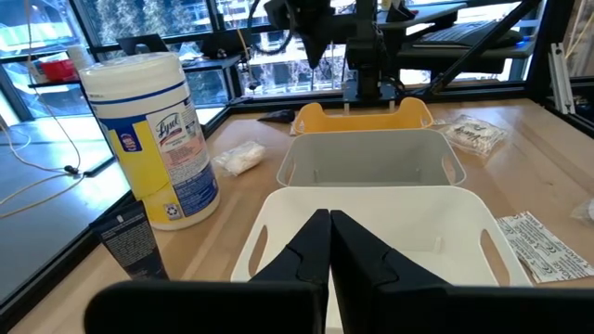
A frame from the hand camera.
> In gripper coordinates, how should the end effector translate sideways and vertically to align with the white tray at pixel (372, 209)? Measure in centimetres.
right by 6.0 cm, then down by 8.0 cm
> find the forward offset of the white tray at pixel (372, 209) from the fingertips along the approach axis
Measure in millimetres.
165 mm
